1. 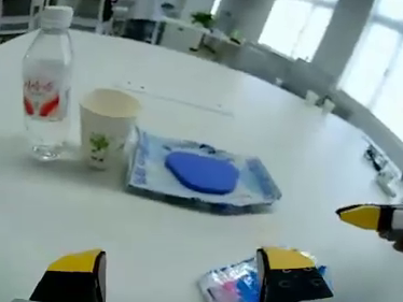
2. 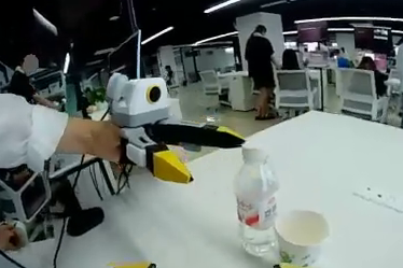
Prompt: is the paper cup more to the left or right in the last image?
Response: Right

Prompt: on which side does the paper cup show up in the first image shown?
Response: Left

